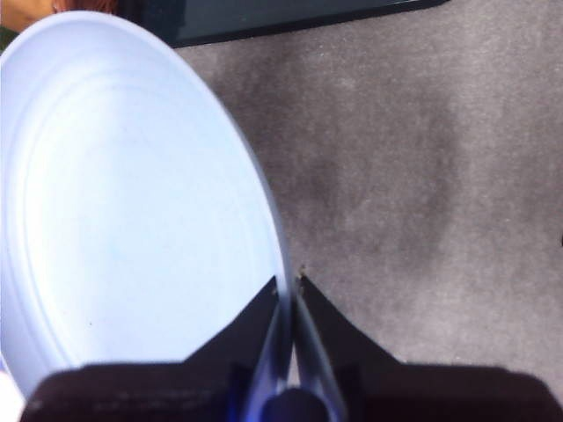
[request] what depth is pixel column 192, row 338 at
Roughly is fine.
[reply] 0.17 m
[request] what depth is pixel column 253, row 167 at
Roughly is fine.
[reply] 0.12 m
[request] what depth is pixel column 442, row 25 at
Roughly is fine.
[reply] 0.21 m
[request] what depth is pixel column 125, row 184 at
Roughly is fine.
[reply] 0.18 m
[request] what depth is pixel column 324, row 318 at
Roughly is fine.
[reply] 0.10 m
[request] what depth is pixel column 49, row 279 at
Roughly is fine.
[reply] 0.22 m
